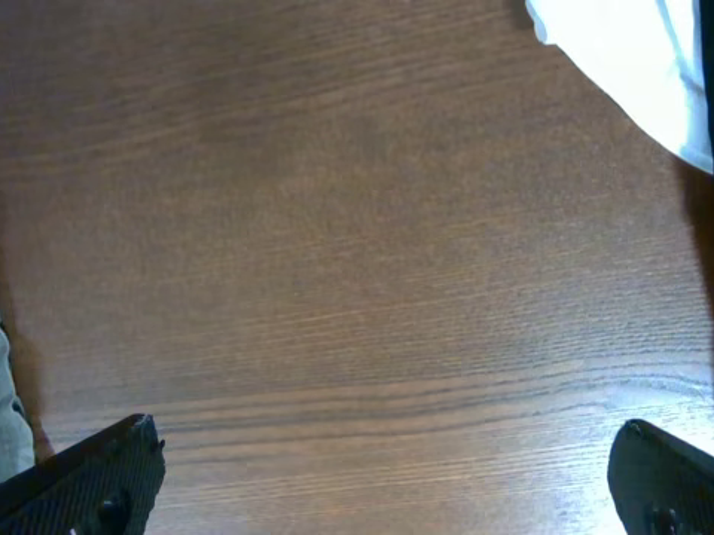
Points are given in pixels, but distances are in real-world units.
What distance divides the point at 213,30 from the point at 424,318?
0.617ft

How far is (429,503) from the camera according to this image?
259mm

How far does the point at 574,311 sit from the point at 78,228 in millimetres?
274

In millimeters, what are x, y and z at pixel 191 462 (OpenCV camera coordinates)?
(-94, 111, 279)

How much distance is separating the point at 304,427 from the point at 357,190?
0.431 ft

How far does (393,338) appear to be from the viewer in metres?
0.254

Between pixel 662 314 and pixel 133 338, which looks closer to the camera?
pixel 662 314

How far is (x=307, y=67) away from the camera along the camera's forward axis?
9.86 inches

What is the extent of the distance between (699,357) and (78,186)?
0.342 m

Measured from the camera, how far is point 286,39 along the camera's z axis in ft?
0.824

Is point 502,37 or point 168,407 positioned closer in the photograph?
point 502,37

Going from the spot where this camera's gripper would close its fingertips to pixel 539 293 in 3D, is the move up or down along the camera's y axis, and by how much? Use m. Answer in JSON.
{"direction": "up", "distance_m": 0.021}

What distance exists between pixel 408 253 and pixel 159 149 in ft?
0.479

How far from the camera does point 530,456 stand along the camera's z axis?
0.248 metres

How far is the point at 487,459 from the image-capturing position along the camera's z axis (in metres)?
0.252

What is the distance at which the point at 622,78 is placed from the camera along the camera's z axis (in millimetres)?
223

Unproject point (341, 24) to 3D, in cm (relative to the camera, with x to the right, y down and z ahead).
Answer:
(-0.8, -12.4, 24.6)

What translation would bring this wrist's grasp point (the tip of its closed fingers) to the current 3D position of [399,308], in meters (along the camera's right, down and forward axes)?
(0.017, -0.013, 0.158)

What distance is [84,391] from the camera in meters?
0.287

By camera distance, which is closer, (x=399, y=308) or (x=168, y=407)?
(x=399, y=308)

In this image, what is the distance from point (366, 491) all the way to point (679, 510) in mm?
214

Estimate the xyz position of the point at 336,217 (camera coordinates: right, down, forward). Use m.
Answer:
(-0.010, -0.026, 0.254)

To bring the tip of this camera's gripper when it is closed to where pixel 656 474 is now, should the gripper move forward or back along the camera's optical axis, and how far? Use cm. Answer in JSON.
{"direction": "back", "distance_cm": 1.8}

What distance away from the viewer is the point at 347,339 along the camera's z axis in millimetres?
258

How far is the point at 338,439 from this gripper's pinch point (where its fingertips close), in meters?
0.180
